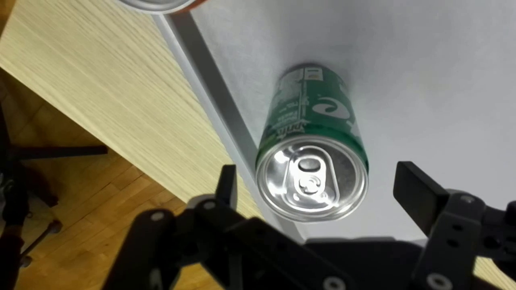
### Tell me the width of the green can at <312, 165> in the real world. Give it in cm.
The green can at <312, 165>: about 4.9 centimeters.

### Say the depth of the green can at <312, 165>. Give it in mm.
138 millimeters, roughly.

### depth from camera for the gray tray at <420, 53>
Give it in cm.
20.3 centimeters from the camera.

